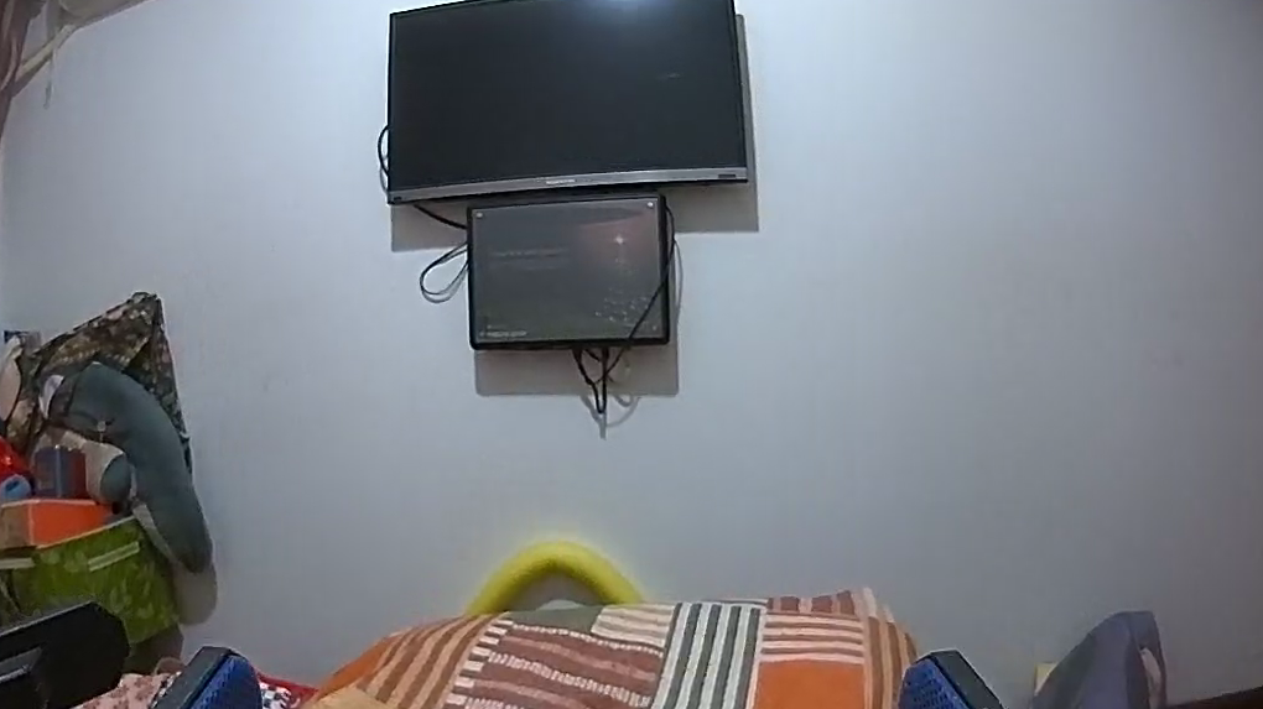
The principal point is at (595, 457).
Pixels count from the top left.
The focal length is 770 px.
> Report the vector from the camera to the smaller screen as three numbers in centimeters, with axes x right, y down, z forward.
(-1.0, -33.6, 144.7)
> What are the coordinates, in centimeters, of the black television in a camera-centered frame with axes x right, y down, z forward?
(-1.5, -71.8, 140.6)
